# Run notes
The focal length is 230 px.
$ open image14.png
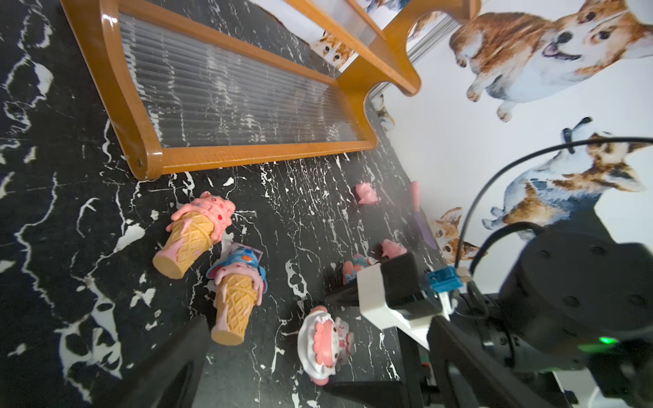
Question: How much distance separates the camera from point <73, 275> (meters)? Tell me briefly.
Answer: 0.138 m.

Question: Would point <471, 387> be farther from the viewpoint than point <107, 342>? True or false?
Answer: false

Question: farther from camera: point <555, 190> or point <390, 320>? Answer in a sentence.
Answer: Point <555, 190>, it's more distant.

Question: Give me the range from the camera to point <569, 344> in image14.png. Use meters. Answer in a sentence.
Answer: It's roughly 0.122 m from the lens.

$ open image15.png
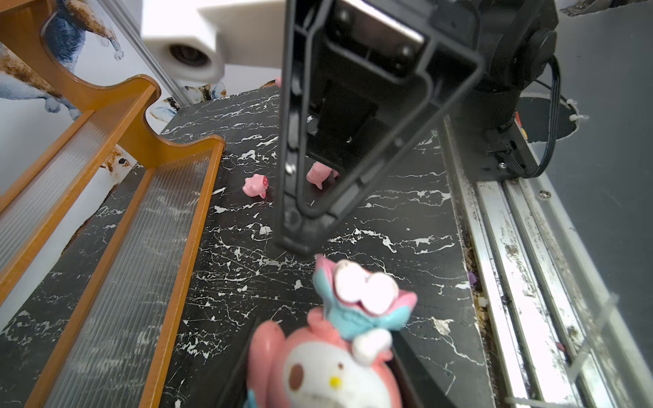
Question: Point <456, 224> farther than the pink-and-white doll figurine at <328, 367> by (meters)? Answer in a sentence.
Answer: It's 0.209 m deeper.

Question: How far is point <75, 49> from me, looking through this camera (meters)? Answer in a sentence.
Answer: It's 0.506 m away.

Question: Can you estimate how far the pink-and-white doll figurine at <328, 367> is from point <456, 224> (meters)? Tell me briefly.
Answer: Close to 0.264 m.

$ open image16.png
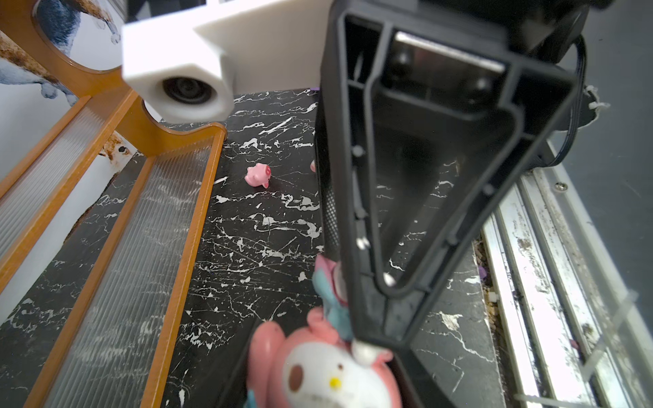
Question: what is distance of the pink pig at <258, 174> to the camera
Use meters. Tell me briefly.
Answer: Maybe 0.358 m.

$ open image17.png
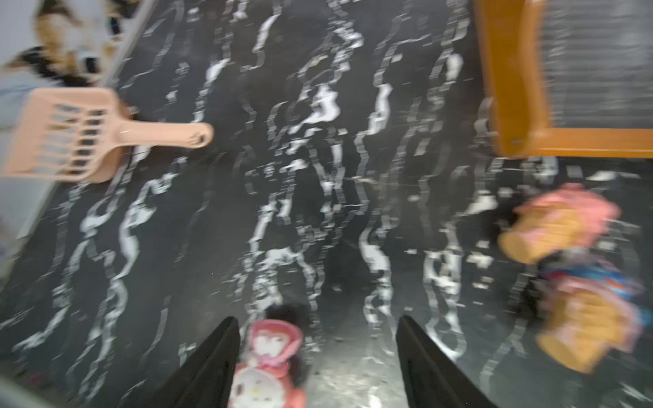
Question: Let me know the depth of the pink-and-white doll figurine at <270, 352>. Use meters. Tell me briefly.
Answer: Estimated at 0.148 m.

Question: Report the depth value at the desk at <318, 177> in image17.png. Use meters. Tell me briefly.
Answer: 0.207 m.

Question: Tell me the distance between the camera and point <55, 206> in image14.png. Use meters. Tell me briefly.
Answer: Estimated at 0.145 m.

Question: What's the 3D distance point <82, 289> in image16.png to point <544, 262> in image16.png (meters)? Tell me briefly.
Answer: 0.590 m or so.

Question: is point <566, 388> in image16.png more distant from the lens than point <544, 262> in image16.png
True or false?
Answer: false

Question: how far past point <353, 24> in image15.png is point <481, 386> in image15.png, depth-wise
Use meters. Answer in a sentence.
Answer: My estimate is 0.124 m.

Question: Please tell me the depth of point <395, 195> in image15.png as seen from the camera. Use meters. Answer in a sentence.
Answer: Its depth is about 0.315 m.

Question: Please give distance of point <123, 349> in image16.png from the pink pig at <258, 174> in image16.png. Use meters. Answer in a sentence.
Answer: I'd say 0.269 m.

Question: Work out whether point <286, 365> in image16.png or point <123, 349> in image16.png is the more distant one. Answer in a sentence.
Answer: Point <123, 349> in image16.png is the farther one.

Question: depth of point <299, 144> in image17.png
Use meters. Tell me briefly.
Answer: Approximately 0.215 m.

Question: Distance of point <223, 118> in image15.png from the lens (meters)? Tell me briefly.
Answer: Maybe 0.596 m.

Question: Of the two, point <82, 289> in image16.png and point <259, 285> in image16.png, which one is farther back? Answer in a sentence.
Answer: I think point <82, 289> in image16.png.

